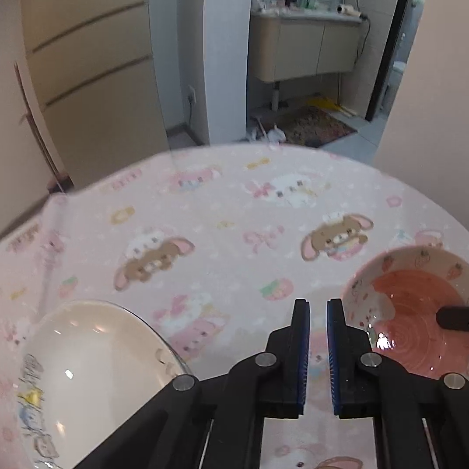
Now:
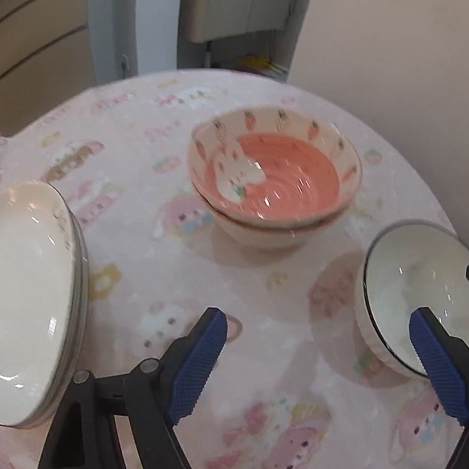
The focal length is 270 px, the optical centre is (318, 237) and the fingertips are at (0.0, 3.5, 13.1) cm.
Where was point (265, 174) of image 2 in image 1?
[394, 308]
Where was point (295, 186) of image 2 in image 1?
[424, 320]
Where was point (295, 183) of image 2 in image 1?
[424, 316]
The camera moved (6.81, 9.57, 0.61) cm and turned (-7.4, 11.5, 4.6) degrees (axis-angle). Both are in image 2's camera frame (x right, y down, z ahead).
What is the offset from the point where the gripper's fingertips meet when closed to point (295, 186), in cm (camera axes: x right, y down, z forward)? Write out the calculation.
Match in image 1: (424, 320)
Lens distortion: too large to triangulate
Depth ≈ 22.9 cm
Right of the camera = (x - centre x) * depth / focal length = (295 - 318) * 22.9 / 270 = -2.0 cm
Down from the camera = (y - centre y) * depth / focal length = (186 - 237) * 22.9 / 270 = -4.3 cm
From the fingertips = (right, down, depth) - fingertips = (-2.0, -4.3, 22.9) - (0.0, 3.5, 13.1) = (-2.0, -7.8, 9.8) cm
Would closing now pinch that exact spot? no
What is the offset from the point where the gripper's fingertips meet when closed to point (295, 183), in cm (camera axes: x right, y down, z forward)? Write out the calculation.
Match in image 1: (424, 316)
Lens distortion: too large to triangulate
Depth ≈ 23.1 cm
Right of the camera = (x - centre x) * depth / focal length = (295 - 318) * 23.1 / 270 = -2.0 cm
Down from the camera = (y - centre y) * depth / focal length = (183 - 237) * 23.1 / 270 = -4.6 cm
From the fingertips = (right, down, depth) - fingertips = (-2.0, -4.6, 23.1) - (0.0, 3.5, 13.1) = (-2.0, -8.1, 10.0) cm
Would closing now pinch that exact spot? no
